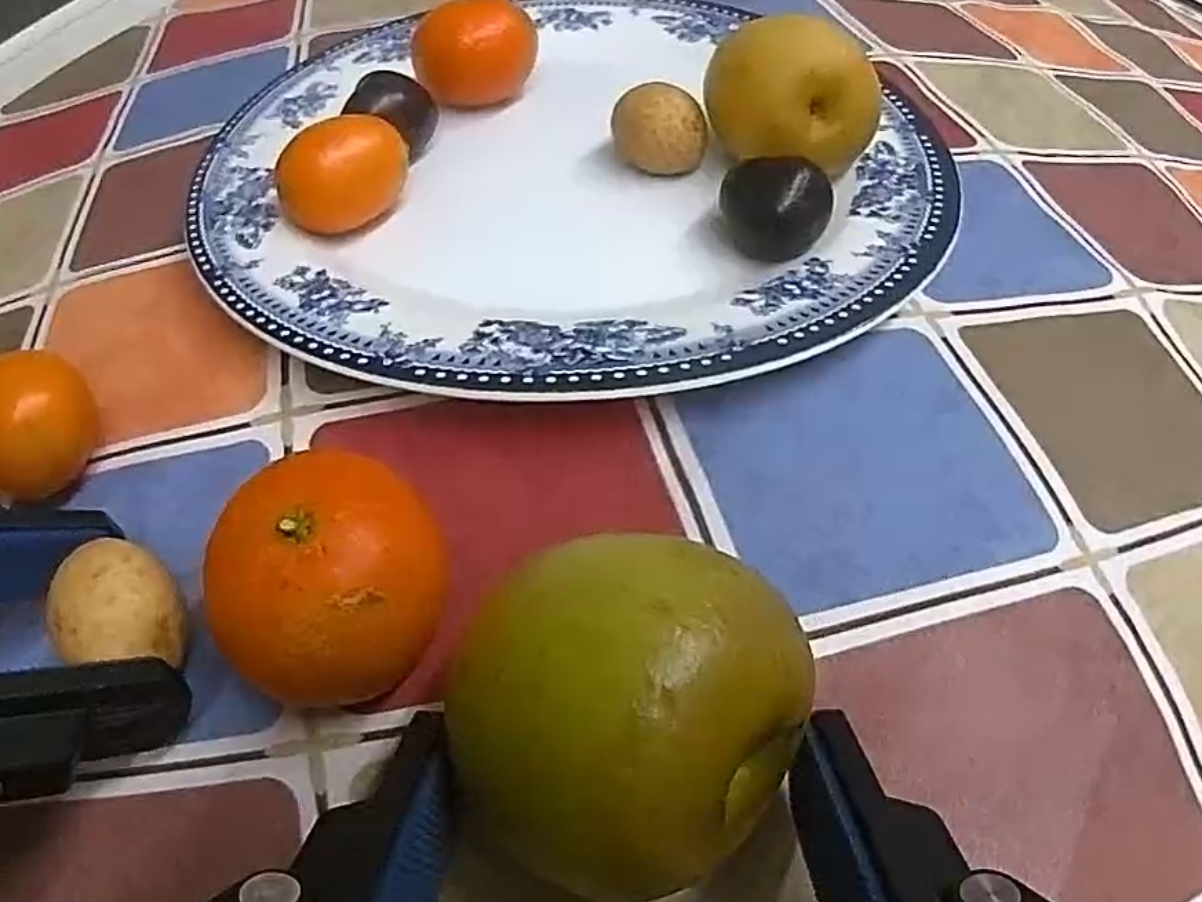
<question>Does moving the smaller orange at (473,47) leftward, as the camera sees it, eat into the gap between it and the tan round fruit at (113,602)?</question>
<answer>yes</answer>
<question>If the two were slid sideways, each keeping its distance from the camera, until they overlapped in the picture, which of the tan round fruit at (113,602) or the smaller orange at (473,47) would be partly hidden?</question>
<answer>the smaller orange</answer>
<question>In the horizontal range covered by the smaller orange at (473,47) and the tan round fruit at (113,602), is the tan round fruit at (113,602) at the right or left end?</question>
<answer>left</answer>
